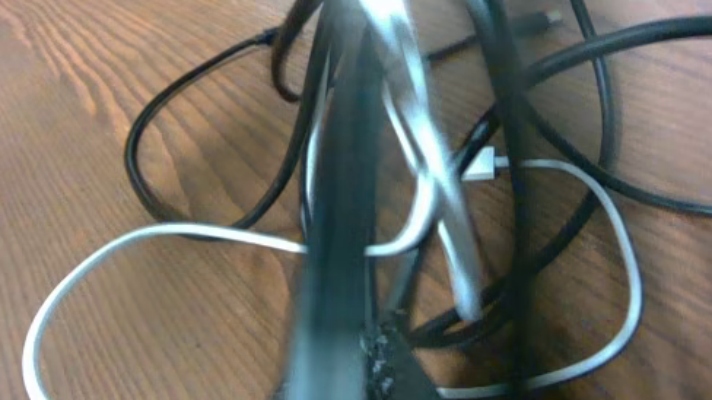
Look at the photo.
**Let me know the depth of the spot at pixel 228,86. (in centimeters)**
28.3

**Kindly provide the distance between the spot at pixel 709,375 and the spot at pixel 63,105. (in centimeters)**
36.5

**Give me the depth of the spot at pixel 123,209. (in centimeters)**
23.0

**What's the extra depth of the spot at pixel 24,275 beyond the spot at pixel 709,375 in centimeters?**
8.5

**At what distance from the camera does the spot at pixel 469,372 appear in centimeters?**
14.5

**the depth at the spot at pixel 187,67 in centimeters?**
30.9

